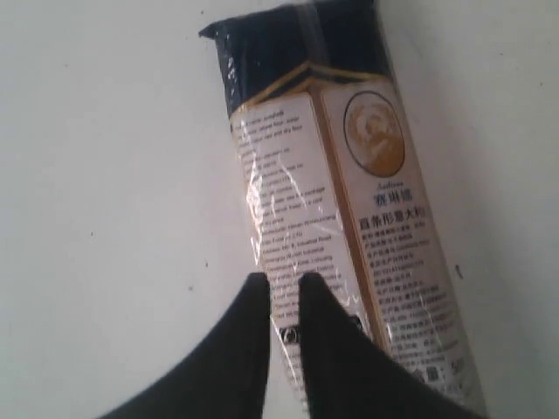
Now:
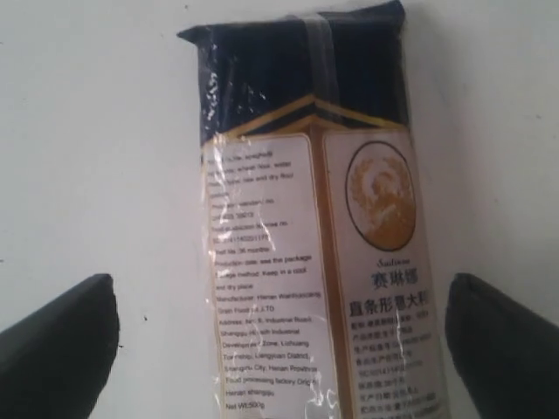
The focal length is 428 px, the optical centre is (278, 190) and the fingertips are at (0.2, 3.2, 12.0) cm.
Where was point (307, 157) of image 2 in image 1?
[310, 111]
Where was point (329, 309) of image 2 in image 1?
[343, 227]
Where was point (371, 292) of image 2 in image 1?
[375, 210]
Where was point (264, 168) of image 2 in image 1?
[279, 124]
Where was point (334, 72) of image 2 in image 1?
[322, 42]
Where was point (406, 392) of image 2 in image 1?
[413, 285]
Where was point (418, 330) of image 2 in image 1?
[417, 237]
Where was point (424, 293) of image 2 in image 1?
[419, 209]
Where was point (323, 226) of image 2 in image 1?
[330, 163]
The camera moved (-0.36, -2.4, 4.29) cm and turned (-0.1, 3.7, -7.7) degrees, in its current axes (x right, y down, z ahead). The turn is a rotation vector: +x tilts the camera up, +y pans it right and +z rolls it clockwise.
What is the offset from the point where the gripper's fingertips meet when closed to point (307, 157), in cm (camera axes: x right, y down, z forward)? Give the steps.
Match in image 1: (310, 111)
Lens distortion: small
Corrected for the turn = (310, 111) rotated by (0.1, -3.7, 7.7) degrees = (293, 114)
Shift in y = 114 − 157 = -43 px
Pixels from centre = 114 − 190 = -76 px
Depth = (focal length × move down − pixels from centre × move ahead) ÷ shift = (428 × (-2.4) − (-76) × 4.29) ÷ (-43) = (-1027.2 − (-326.04)) ÷ (-43) = -701.16 ÷ (-43) = 16.3 cm
Right of the camera = (x − centre x) × depth ÷ focal length = (307 − 278) × 16.3 ÷ 428 = 1.1 cm
Down from the camera = (y − centre y) × depth ÷ focal length = (157 − 190) × 16.3 ÷ 428 = -1.3 cm
Offset = (right, down, depth) − fingertips = (1.1, -1.3, 16.3) − (0.2, 3.2, 12.0) = (0.9, -4.5, 4.3) cm
Between the fingers? no
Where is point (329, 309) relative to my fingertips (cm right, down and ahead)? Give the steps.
Match in image 1: (343, 227)
Lens distortion: small
Corrected for the turn = (343, 227) rotated by (0.1, -3.7, 7.7) degrees = (310, 232)
Shift in y = 232 − 309 = -77 px
Pixels from centre = 232 − 190 = 42 px
Depth = (focal length × move down − pixels from centre × move ahead) ÷ shift = (428 × (-2.4) − 42 × 4.29) ÷ (-77) = (-1027.2 − 180.18) ÷ (-77) = -1207.38 ÷ (-77) = 15.7 cm
Right of the camera = (x − centre x) × depth ÷ focal length = (329 − 278) × 15.7 ÷ 428 = 1.9 cm
Down from the camera = (y − centre y) × depth ÷ focal length = (309 − 190) × 15.7 ÷ 428 = 4.4 cm
Offset = (right, down, depth) − fingertips = (1.9, 4.4, 15.7) − (0.2, 3.2, 12.0) = (1.7, 1.2, 3.7) cm
Between the fingers? no
